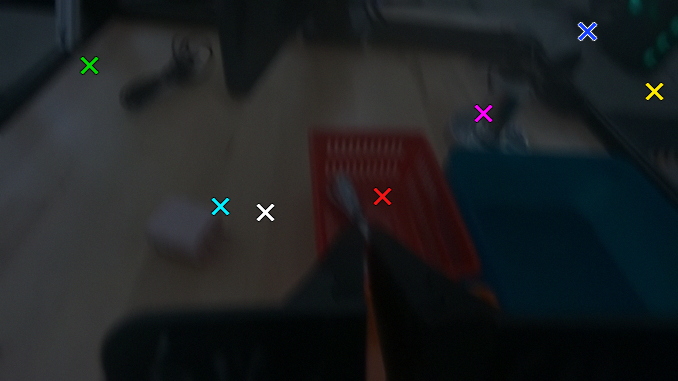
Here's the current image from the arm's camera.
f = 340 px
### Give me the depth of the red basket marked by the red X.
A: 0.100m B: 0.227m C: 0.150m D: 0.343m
D

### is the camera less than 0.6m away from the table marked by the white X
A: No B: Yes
B

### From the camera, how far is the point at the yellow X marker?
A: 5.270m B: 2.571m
B

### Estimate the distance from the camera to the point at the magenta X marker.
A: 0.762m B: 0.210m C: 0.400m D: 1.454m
C

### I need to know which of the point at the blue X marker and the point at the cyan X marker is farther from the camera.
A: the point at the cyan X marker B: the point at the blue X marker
B

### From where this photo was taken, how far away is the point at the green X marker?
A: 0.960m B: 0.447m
B

